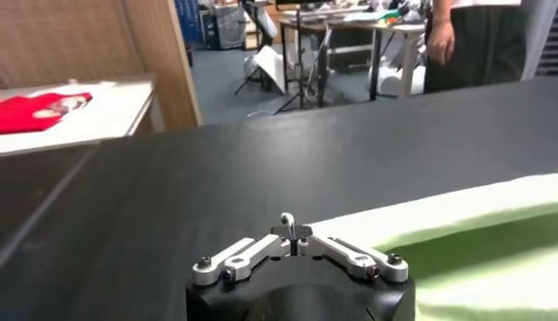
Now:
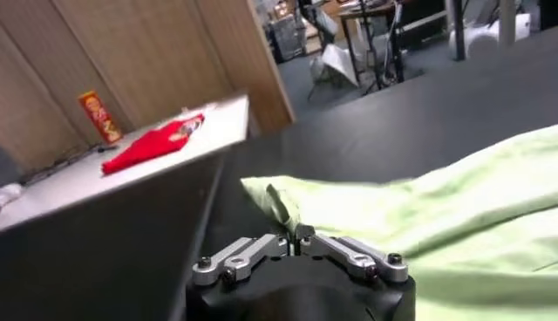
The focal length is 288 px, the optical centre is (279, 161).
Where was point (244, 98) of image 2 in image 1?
[148, 85]
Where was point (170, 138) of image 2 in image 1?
[36, 113]
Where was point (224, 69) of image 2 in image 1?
[136, 46]
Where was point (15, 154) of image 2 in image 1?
out of view
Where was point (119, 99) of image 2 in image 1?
out of view
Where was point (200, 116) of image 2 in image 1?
[86, 95]
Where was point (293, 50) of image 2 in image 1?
[232, 41]
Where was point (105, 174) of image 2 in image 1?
out of view
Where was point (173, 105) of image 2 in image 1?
[65, 71]
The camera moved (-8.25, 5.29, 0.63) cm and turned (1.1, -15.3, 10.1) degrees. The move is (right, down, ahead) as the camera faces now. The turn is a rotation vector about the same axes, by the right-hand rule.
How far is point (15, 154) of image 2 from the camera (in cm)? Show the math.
Same point in image 1: out of view, so can't triangulate
Estimated depth ≈ 132.9 cm
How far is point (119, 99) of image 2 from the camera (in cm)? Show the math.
Same point in image 1: out of view, so can't triangulate
Estimated depth ≈ 126.4 cm
